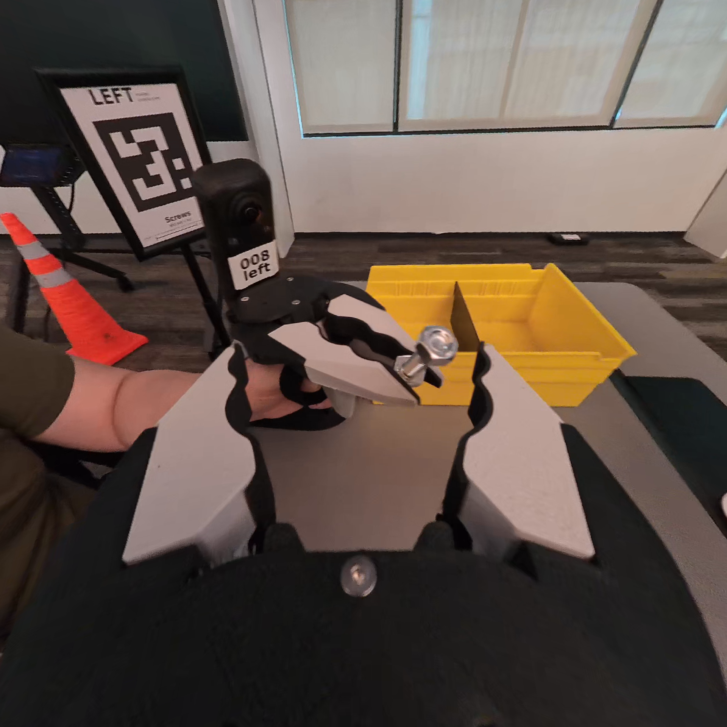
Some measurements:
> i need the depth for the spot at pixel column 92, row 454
40 cm.
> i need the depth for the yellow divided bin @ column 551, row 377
35 cm.
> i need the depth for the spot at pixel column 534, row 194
247 cm.
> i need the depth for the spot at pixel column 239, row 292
23 cm.
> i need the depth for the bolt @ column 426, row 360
14 cm.
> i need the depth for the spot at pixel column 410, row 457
35 cm.
